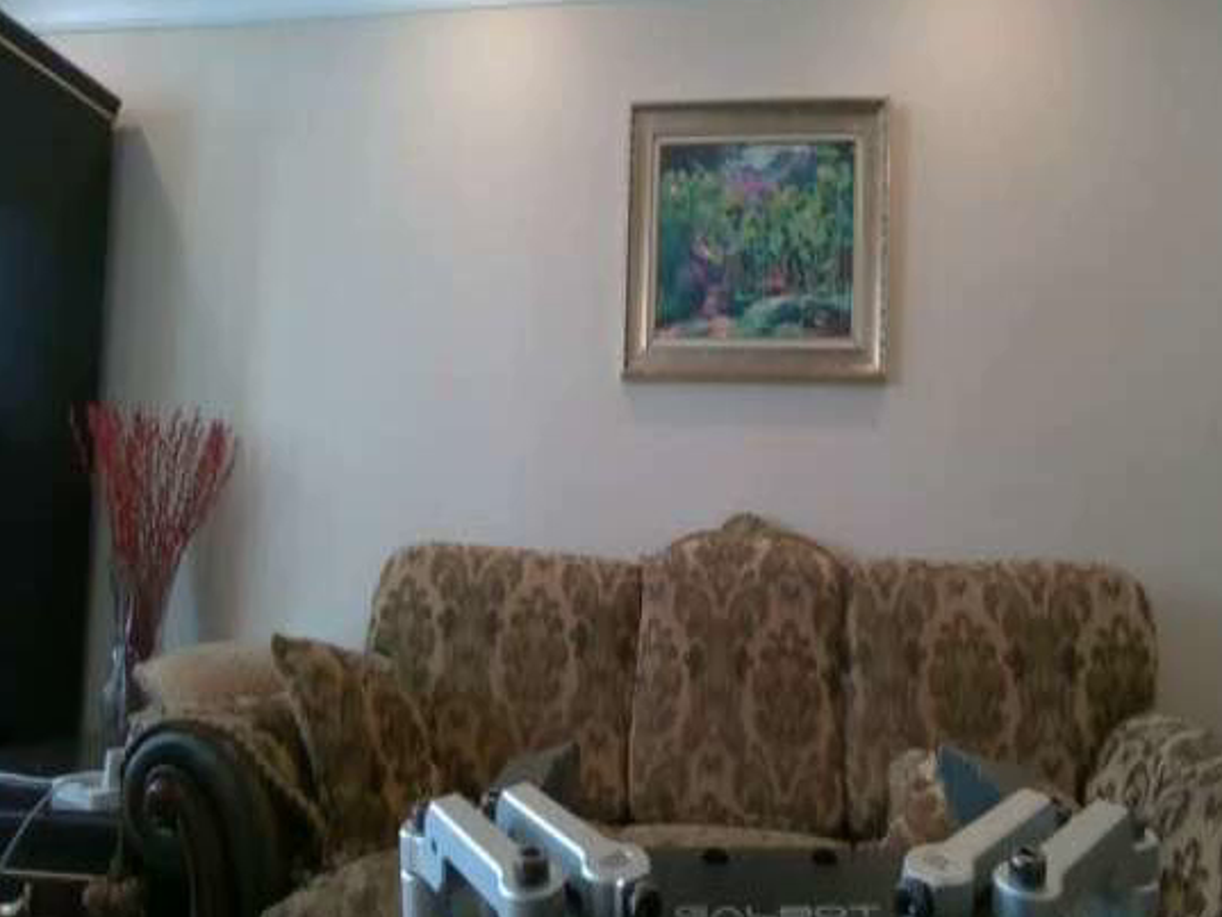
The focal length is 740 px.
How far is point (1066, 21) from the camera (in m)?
2.222
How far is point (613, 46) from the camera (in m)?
2.376
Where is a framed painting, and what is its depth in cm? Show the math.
Location: (761, 196)
Edges: (629, 238), (884, 238)
Size in the image = 884 - 629 = 255 px
Real size ≈ 78.0 cm
Depth = focal length * real size / size in the image = 740 * 78.0 / 255 = 226.4 cm
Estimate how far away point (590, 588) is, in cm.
198.2
